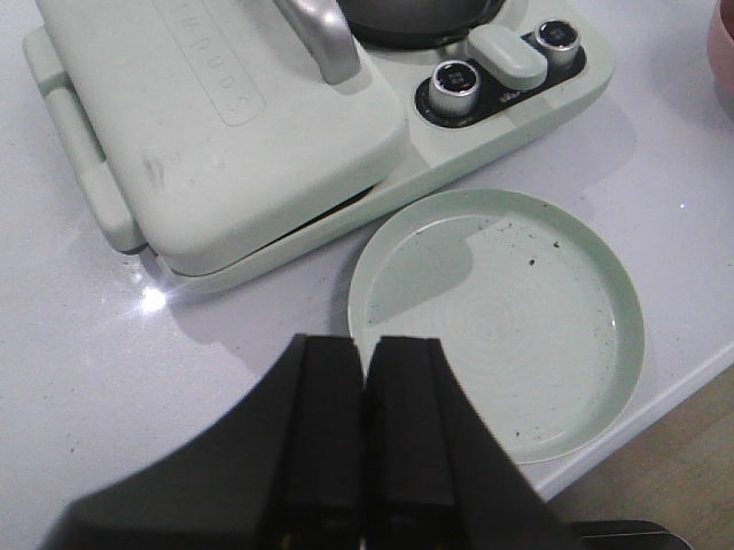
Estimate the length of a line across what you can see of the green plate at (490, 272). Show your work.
Actual span ≈ 18.4 cm
Edge pixels: (378, 232), (631, 394)
Apparent span = sqrt((631 - 378)^2 + (394 - 232)^2) = 300 px
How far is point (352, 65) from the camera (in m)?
0.323
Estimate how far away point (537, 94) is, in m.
0.391
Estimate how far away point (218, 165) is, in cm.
31.2
